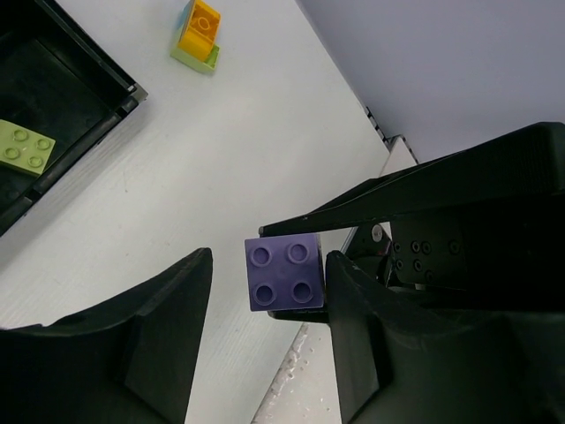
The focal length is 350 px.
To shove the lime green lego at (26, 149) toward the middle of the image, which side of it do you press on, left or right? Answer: left
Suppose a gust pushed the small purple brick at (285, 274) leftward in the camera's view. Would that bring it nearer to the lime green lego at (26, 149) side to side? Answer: yes
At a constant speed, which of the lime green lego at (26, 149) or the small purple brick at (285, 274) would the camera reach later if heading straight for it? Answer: the lime green lego
